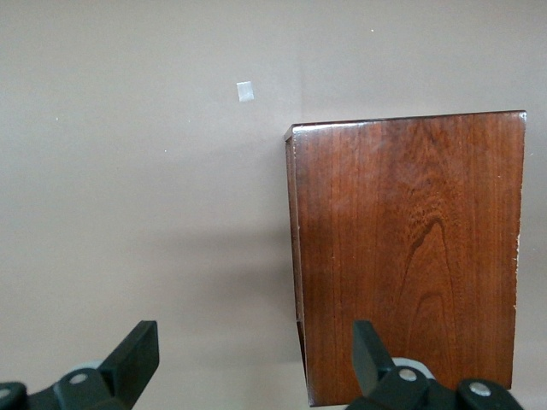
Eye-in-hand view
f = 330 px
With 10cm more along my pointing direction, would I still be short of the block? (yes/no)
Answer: yes
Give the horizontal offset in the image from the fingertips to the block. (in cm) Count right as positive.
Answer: +15
